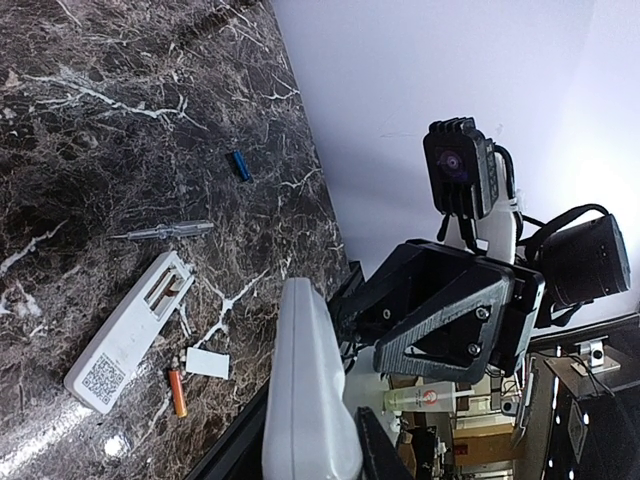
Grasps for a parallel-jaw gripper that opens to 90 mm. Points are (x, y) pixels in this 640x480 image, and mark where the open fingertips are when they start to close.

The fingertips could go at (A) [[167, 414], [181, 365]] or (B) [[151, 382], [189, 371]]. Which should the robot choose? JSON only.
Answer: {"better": "B", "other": "slips"}

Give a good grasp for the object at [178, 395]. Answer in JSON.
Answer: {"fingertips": [[162, 397], [186, 389]]}

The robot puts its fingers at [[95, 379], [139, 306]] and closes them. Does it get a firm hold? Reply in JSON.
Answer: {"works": false, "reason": "too_narrow"}

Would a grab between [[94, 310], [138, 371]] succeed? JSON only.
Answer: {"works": true}

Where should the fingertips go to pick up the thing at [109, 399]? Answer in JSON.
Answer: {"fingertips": [[99, 291], [147, 366]]}

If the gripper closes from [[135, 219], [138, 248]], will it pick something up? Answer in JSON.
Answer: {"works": false, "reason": "slips"}

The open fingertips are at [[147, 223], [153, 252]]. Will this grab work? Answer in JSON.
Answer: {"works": false, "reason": "slips"}

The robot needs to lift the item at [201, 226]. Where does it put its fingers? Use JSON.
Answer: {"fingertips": [[168, 217], [177, 244]]}

